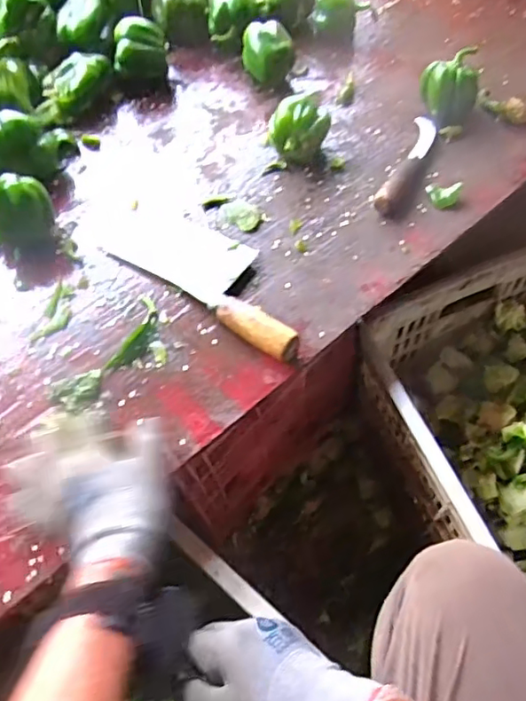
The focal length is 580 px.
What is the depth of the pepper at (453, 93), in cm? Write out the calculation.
Edges: (461, 49), (461, 126)
Physical span parallel to the image plane ≈ 9.8 cm
Apparent span = 126 - 49 = 77 px
Distance from the camera = focal length * physical span / apparent span = 580 * 9.8 / 77 = 73.8 cm
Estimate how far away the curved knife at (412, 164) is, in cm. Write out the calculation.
Edges: (432, 120), (382, 217)
Physical span parallel to the image plane ≈ 13.1 cm
Apparent span = sqrt((432 - 382)^2 + (217 - 120)^2) = 109 px
Distance from the camera = focal length * physical span / apparent span = 580 * 13.1 / 109 = 69.7 cm
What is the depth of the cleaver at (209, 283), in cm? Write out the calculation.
Edges: (104, 216), (299, 339)
Physical span parallel to the image plane ≈ 24.1 cm
Apparent span = sqrt((299 - 104)^2 + (339 - 216)^2) = 231 px
Distance from the camera = focal length * physical span / apparent span = 580 * 24.1 / 231 = 60.5 cm
